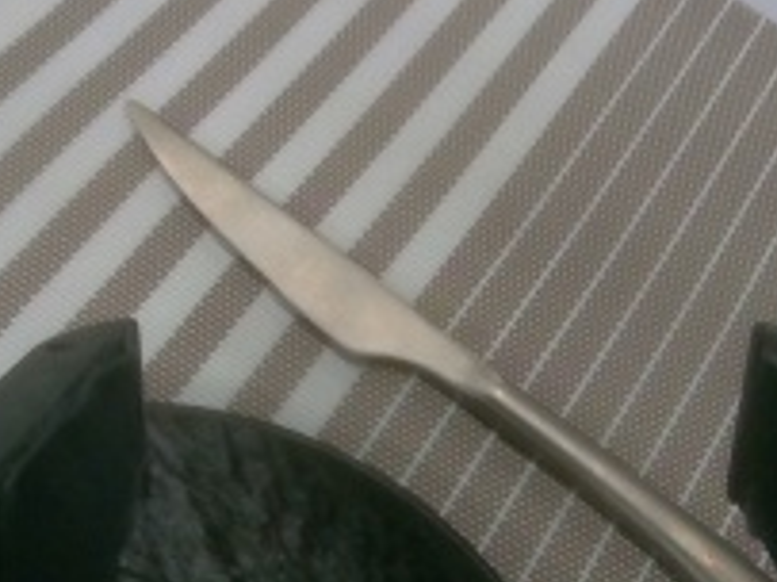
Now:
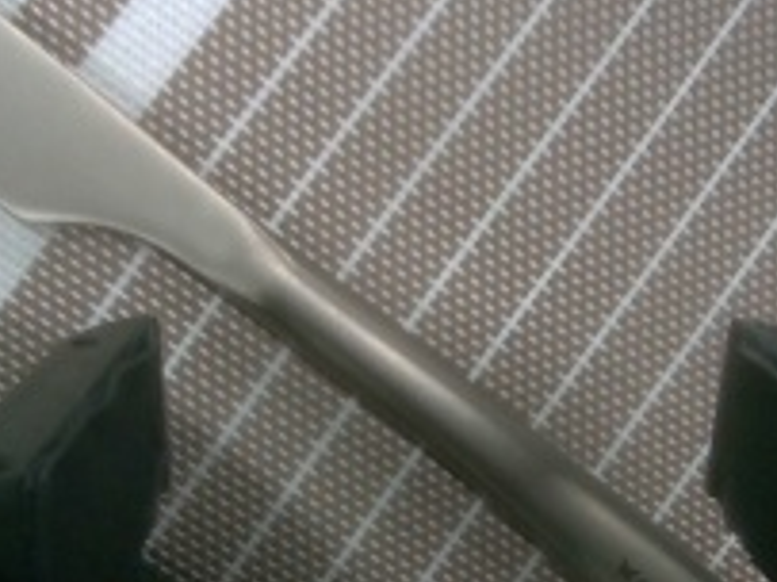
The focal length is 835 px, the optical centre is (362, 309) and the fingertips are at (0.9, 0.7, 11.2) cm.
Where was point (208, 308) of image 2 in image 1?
[450, 409]
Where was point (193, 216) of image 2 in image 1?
[441, 355]
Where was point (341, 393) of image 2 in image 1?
[526, 458]
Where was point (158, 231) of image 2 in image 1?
[422, 364]
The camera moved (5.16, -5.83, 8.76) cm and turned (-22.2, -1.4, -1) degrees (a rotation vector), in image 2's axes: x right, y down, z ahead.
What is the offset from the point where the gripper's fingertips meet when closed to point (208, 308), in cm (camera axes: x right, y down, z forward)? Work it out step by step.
In image 1: (450, 409)
Lens distortion: small
Corrected for the turn = (450, 409) rotated by (22.2, 1.4, 1) degrees = (475, 81)
Disparity in x = 475 − 208 = 267 px
Pixels from centre = 475 − 362 = 113 px
Depth = (focal length × move right − pixels from centre × move ahead) / disparity = (835 × 5.16 − 113 × 8.76) / 267 = (4308.6 − 989.88) / 267 = 3318.72 / 267 = 12.4 cm
Right of the camera = (x − centre x) × depth / focal length = (208 − 362) × 12.4 / 835 = -2.3 cm
Down from the camera = (y − centre y) × depth / focal length = (308 − 309) × 12.4 / 835 = 0.0 cm
From the fingertips = (right, down, depth) − fingertips = (-2.3, 0.0, 12.4) − (0.9, 0.7, 11.2) = (-3.2, -0.7, 1.2) cm
Between the fingers? maybe
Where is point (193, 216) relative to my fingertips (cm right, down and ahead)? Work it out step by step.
In image 1: (441, 355)
Lens distortion: small
Corrected for the turn = (441, 355) rotated by (22.2, 1.4, 1) degrees = (469, 22)
Disparity in x = 469 − 193 = 276 px
Pixels from centre = 469 − 362 = 107 px
Depth = (focal length × move right − pixels from centre × move ahead) / disparity = (835 × 5.16 − 107 × 8.76) / 276 = (4308.6 − 937.32) / 276 = 3371.28 / 276 = 12.2 cm
Right of the camera = (x − centre x) × depth / focal length = (193 − 362) × 12.2 / 835 = -2.5 cm
Down from the camera = (y − centre y) × depth / focal length = (216 − 309) × 12.2 / 835 = -1.4 cm
From the fingertips = (right, down, depth) − fingertips = (-2.5, -1.4, 12.2) − (0.9, 0.7, 11.2) = (-3.4, -2.1, 1.0) cm
Between the fingers? no
